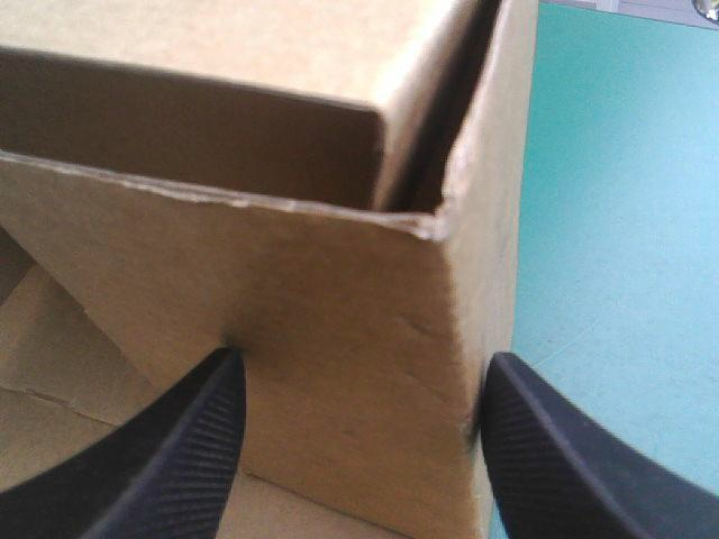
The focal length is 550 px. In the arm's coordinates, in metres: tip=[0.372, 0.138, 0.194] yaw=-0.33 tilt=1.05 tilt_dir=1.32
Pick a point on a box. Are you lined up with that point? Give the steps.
Box: pixel (357, 280)
Going straight down, the gripper lands at: (364, 389)
Offset right in the image ≈ 0.004 m
Offset up in the image ≈ -0.004 m
Image right, in the arm's axes = (cos(yaw), sin(yaw)) = (cos(-0.33), sin(-0.33)) = (0.946, -0.324)
Image up, in the arm's axes = (-sin(yaw), cos(yaw)) = (0.324, 0.946)
Move = offset right × image right + offset up × image up = 0.004 × (0.946, -0.324) + (-0.004) × (0.324, 0.946) = (0.002, -0.005) m
Goal = tip + move = (0.372, 0.138) + (0.002, -0.005) = (0.374, 0.133) m
Length of the move = √(0.002² + (-0.005)²) = 0.005 m
Lined up (within 0.02 m)? 0.005 < 0.02, so yes
